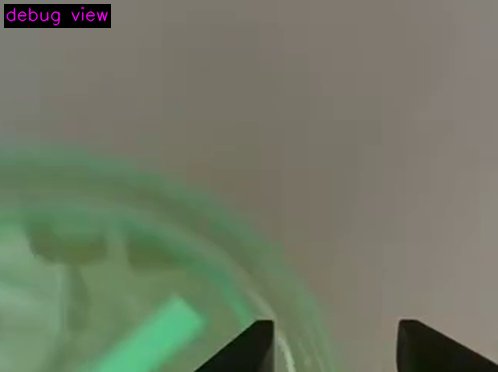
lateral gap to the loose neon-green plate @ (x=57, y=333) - Left 80 mm.
